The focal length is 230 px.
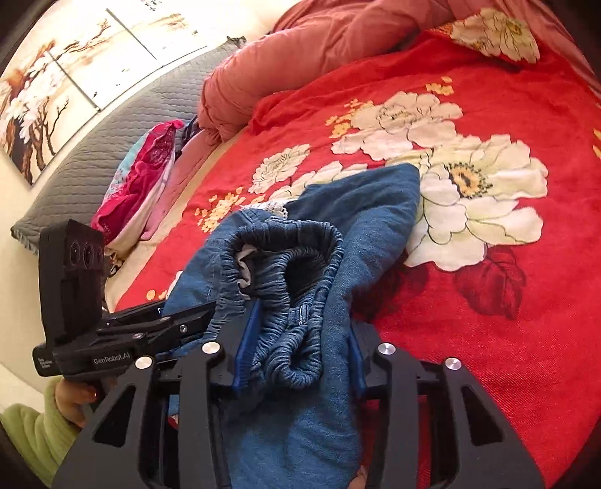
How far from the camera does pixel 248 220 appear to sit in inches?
7.21

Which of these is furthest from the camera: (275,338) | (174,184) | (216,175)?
(174,184)

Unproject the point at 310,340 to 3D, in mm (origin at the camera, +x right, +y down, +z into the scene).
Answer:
(6, 43, 100)

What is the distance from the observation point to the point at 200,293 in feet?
0.535

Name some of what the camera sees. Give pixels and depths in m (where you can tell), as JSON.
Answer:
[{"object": "grey headboard", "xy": [112, 128]}, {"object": "pants", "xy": [367, 210], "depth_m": 0.138}]

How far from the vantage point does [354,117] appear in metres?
0.298

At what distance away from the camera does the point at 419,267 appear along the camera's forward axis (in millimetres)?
118

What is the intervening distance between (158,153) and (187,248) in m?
0.688

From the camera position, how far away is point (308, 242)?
128 mm

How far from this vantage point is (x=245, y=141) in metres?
0.537

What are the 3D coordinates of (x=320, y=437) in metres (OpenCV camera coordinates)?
(0.009, 0.081, 0.074)

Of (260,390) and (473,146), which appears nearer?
(260,390)

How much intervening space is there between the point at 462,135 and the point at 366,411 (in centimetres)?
23.4

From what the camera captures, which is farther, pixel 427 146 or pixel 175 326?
pixel 427 146

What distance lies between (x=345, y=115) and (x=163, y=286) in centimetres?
39.1

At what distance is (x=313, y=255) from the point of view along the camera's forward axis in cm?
12.8

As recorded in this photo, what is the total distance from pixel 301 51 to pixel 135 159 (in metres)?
0.744

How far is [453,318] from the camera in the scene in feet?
0.292
